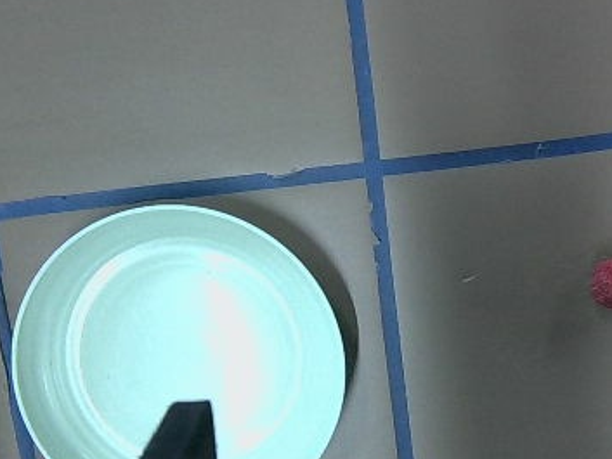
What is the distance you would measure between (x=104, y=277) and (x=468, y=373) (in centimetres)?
22.8

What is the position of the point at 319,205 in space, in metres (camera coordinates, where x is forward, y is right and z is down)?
(0.488, 0.009, -0.015)

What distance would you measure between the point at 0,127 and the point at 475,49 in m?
0.286

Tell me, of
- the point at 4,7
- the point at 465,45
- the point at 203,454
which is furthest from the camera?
the point at 4,7

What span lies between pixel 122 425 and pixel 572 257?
295mm

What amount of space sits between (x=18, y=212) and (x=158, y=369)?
12.8 cm

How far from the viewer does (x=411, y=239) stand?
48.5cm

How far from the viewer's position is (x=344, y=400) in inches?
19.91

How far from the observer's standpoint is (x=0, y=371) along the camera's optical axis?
531 millimetres

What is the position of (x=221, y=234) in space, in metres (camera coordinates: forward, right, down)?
(0.485, -0.049, 0.003)

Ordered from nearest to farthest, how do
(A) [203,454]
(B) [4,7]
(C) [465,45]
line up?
1. (A) [203,454]
2. (C) [465,45]
3. (B) [4,7]

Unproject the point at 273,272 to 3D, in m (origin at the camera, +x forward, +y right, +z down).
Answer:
(0.488, -0.019, 0.026)

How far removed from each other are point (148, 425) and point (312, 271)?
0.141 meters

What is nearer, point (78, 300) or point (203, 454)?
point (203, 454)

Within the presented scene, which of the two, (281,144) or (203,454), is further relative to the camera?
(281,144)

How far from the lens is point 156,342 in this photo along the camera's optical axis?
20.04 inches

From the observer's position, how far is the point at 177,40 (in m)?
0.484

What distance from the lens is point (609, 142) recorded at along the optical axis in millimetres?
460

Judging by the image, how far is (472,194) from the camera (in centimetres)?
47.6

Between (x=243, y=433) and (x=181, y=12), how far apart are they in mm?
256

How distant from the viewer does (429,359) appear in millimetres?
495

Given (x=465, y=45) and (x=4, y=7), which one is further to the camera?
(x=4, y=7)

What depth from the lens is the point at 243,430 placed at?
509mm
